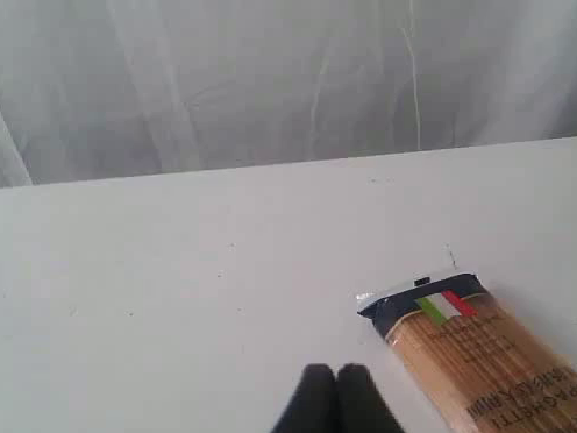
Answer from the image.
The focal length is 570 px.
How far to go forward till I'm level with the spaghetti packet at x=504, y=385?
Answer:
18.1 centimetres
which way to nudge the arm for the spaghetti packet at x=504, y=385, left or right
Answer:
right
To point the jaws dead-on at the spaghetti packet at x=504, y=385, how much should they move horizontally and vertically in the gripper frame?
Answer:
right by 10.0 centimetres / down by 11.5 centimetres
